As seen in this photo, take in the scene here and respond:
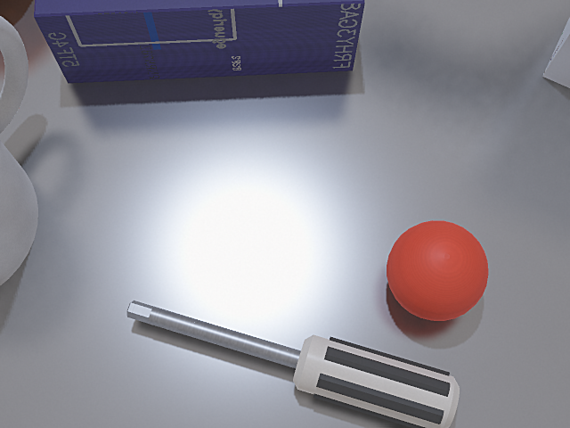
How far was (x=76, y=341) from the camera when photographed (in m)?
0.344

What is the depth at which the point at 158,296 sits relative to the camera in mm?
351

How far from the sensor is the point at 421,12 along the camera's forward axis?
1.320ft

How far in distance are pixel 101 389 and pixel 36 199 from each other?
0.094 meters

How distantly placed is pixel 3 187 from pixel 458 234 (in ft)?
0.611

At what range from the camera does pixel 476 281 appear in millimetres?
317

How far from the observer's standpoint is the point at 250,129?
37.9 centimetres

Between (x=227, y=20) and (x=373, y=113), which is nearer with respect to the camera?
(x=227, y=20)

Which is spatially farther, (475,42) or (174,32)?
(475,42)

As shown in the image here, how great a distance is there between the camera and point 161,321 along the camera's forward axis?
0.331 metres

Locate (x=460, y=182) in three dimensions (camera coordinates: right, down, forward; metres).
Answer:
(0.083, -0.015, 0.371)

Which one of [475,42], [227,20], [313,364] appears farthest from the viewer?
[475,42]

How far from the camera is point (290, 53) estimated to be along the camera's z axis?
1.217ft

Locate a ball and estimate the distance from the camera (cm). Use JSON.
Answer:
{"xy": [437, 270], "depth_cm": 31.3}

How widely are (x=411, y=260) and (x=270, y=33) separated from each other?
12.1 cm

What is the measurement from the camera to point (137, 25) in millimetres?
342

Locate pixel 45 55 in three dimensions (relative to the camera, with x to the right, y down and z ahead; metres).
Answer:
(-0.120, -0.079, 0.392)
